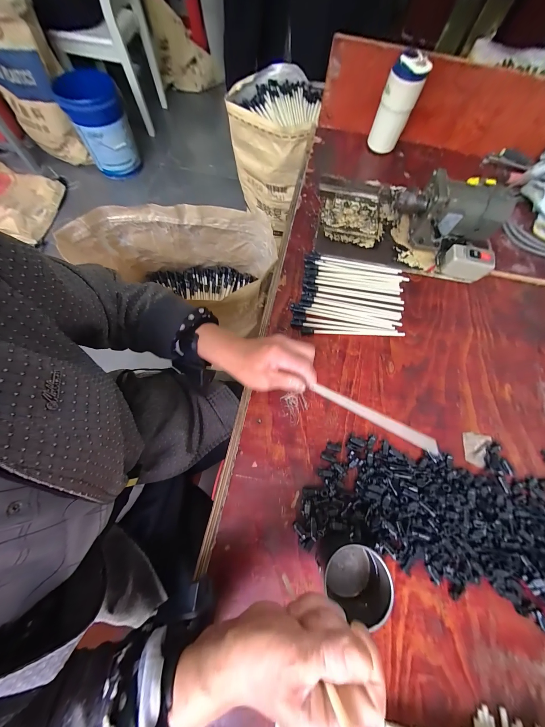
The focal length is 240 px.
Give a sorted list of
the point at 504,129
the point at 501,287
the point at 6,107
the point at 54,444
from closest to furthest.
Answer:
the point at 54,444 < the point at 501,287 < the point at 504,129 < the point at 6,107

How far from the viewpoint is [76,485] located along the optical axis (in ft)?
0.603

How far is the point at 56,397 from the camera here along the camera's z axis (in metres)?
0.203

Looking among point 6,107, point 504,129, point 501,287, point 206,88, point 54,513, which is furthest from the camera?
point 206,88

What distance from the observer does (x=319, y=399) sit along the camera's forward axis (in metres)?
0.413

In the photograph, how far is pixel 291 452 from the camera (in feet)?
1.243

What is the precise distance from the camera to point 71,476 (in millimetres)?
181

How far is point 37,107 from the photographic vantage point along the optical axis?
4.036 ft

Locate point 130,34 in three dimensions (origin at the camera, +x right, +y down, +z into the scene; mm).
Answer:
(-925, -2147, 1551)

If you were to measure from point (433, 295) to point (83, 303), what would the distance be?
0.600 metres

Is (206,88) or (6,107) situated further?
(206,88)

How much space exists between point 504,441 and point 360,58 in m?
0.879

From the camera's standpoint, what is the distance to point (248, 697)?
180 millimetres

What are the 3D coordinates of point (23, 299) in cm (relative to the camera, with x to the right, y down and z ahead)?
(-21.8, -5.6, 20.8)

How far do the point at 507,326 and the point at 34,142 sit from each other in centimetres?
244.7

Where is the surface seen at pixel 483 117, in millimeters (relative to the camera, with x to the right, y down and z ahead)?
(533, -620, 600)

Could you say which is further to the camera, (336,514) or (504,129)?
(504,129)

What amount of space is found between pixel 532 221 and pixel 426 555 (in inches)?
30.26

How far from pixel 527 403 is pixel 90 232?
0.928 m

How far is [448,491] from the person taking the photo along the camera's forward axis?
34.6 cm

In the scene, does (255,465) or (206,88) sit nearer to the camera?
(255,465)

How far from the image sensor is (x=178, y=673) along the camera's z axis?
206 mm

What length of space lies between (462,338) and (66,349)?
24.63 inches
